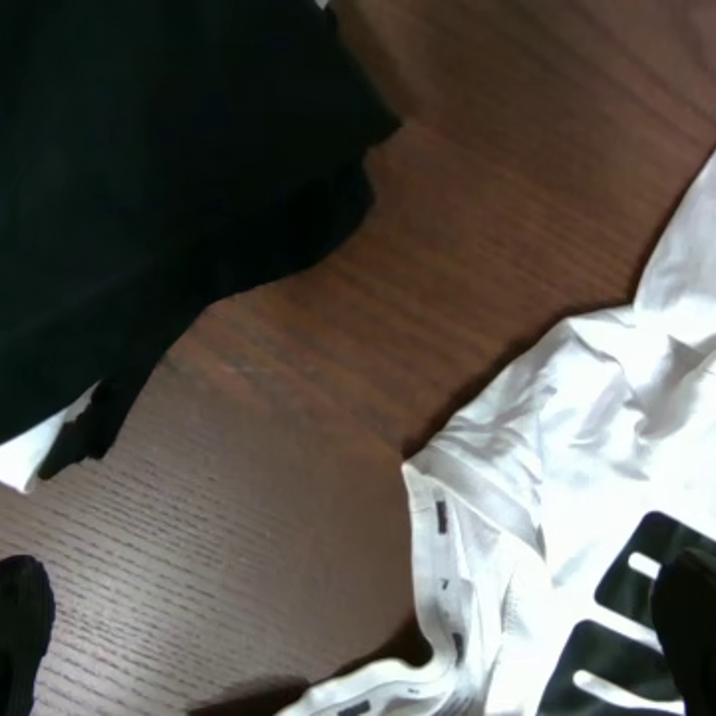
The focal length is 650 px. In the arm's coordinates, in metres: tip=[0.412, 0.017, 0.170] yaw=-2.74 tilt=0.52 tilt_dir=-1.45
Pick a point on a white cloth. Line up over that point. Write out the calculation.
White cloth: pixel (697, 390)
Spot straight below the gripper: (286, 454)
Error right in the picture ≈ 0.182 m
Error up in the picture ≈ 0.028 m
Picture right, in the arm's axes = (cos(yaw), sin(yaw)) = (cos(-2.74), sin(-2.74)) = (-0.920, -0.391)
Picture up, in the arm's axes = (-sin(yaw), cos(yaw)) = (0.391, -0.920)
Move = error right × picture right + error up × picture up = 0.182 × (-0.920, -0.391) + 0.028 × (0.391, -0.920) = (-0.156, -0.097) m
Goal = tip + move = (0.412, 0.017) + (-0.156, -0.097) = (0.256, -0.080) m
Length of the move = √((-0.156)² + (-0.097)²) = 0.184 m
Lined up to begin with (within 0.02 m)? 0.184 ≥ 0.02, so no
